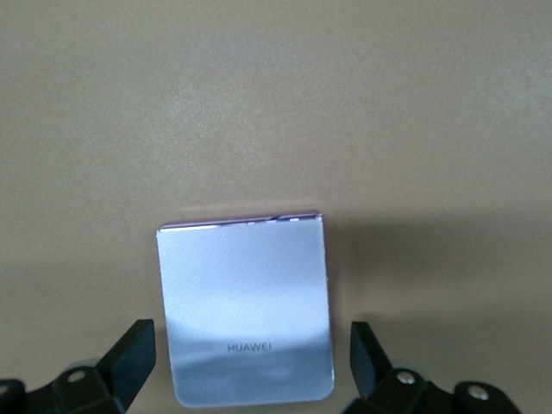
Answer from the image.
Input: Would the spot at pixel [356, 202] be more than 3 inches from the camera in this shot? Write 1 for yes and 0 for no.
Output: 1
Input: how far away is the pale lavender phone located at [246, 302] from the camera in this shot
Output: 5.9 inches
Input: Depth of the spot at pixel [337, 266] from the viewer?
Output: 6.3 inches
Input: Say the depth of the spot at pixel [448, 140].
Output: 6.0 inches
Input: In this picture, how far from the camera is the spot at pixel [439, 116]?
Output: 6.0 inches
